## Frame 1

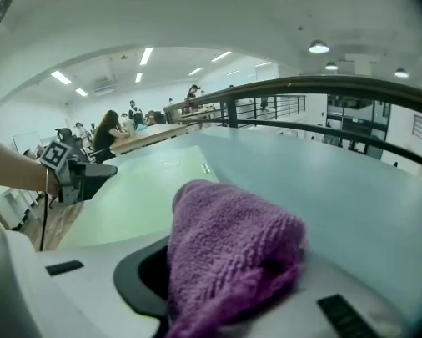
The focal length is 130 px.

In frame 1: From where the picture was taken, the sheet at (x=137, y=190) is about 19 cm away.
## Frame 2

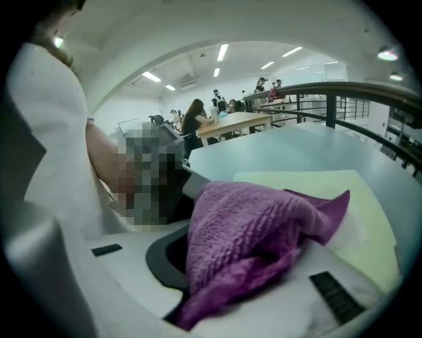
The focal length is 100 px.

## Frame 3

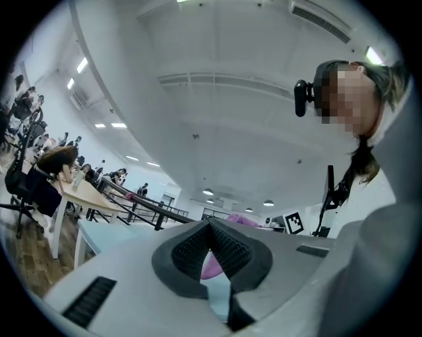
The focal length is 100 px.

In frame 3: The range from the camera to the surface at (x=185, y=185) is 571 cm.
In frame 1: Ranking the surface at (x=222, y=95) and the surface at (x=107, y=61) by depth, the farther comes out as the surface at (x=107, y=61).
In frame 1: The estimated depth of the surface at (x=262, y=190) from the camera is 23 cm.
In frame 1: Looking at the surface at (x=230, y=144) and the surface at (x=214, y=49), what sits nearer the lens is the surface at (x=230, y=144).
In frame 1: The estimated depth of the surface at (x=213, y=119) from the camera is 109 cm.
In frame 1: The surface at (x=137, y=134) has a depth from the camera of 138 cm.
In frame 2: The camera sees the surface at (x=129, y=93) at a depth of 293 cm.
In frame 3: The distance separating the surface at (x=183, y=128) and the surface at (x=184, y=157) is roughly 142 cm.
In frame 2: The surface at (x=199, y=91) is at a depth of 509 cm.
